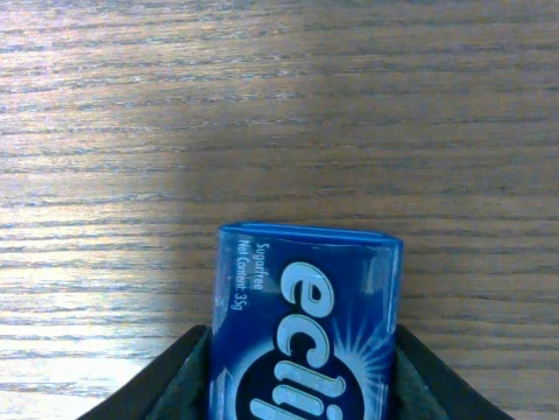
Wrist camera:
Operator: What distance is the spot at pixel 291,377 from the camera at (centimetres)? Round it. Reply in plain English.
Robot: Along the camera's viewing axis, the spot at pixel 291,377 is 8 centimetres out.
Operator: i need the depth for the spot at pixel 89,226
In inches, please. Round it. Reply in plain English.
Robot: The range from the camera to the spot at pixel 89,226 is 4 inches.
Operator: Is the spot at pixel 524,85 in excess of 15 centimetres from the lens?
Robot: No.
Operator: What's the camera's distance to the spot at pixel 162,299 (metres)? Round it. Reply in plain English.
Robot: The spot at pixel 162,299 lies at roughly 0.11 metres from the camera.
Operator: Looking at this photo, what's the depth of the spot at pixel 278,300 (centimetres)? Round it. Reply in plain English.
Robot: The camera is separated from the spot at pixel 278,300 by 8 centimetres.
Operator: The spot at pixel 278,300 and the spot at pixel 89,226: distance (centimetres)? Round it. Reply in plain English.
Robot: The Euclidean distance from the spot at pixel 278,300 to the spot at pixel 89,226 measures 6 centimetres.
